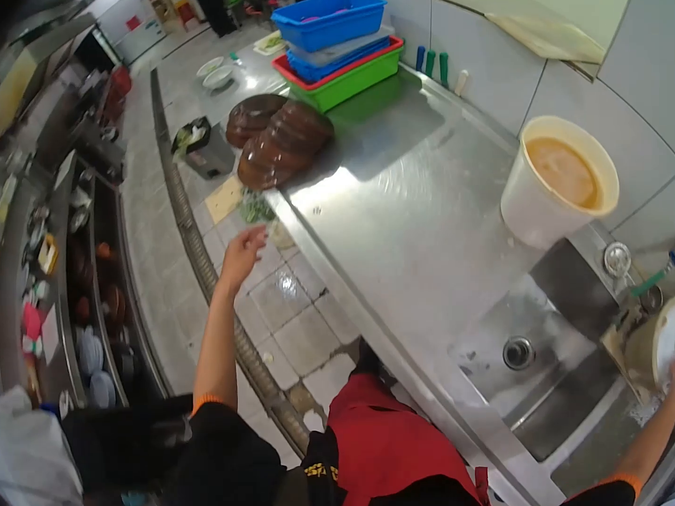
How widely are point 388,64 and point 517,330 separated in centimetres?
101.1

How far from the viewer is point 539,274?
830 millimetres

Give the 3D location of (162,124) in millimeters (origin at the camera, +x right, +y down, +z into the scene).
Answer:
(-2006, -1424, 2565)

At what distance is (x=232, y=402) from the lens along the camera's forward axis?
1.313ft

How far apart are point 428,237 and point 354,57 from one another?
1.975 feet

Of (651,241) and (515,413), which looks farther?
(515,413)

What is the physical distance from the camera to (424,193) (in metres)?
0.73

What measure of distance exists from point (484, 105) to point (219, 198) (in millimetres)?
1805

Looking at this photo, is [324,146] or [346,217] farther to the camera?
[324,146]

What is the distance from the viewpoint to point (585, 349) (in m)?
0.66

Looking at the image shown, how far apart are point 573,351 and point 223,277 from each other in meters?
1.04

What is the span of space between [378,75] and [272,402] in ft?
5.33

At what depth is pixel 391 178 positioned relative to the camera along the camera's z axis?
0.77 metres

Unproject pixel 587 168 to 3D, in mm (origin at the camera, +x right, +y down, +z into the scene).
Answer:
(534, -198, 436)

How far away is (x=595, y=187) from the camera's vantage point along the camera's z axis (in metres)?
0.43

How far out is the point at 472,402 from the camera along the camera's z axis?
20.00 inches

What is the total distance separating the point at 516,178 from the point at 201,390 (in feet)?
2.41

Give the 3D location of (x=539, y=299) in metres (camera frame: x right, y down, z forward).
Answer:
(0.697, 0.156, 0.818)

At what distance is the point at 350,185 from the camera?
2.598 ft

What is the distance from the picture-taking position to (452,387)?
0.54 metres
